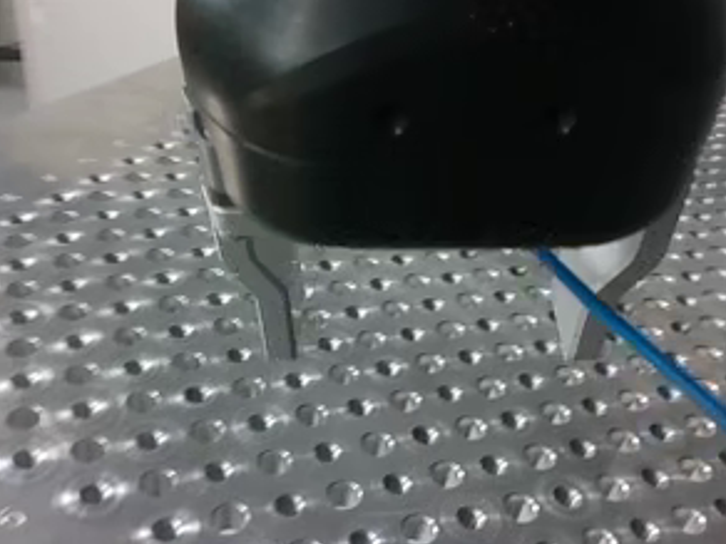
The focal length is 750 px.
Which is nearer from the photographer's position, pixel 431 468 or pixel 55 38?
pixel 431 468

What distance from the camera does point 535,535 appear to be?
0.595 ft

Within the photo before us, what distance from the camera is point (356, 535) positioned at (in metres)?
0.175

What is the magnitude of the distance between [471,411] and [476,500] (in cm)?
3.2

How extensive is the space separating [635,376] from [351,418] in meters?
0.096

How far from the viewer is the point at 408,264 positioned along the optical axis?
0.276m

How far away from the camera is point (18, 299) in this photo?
229 mm

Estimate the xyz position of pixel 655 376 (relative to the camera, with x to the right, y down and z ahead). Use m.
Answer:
(0.094, 0.034, 0.241)

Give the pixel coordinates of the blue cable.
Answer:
(714, 408)

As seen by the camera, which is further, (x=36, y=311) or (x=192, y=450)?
(x=36, y=311)

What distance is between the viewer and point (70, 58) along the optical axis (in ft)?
5.154

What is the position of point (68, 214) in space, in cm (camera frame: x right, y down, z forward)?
(-10.5, -2.0, 27.3)

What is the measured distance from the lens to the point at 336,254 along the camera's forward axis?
27.4cm

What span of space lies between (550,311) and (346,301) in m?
0.072

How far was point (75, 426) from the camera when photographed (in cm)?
19.1

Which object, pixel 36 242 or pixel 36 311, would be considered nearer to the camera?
pixel 36 311

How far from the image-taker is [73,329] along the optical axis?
22.1 cm

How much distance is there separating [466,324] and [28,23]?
5.227 feet
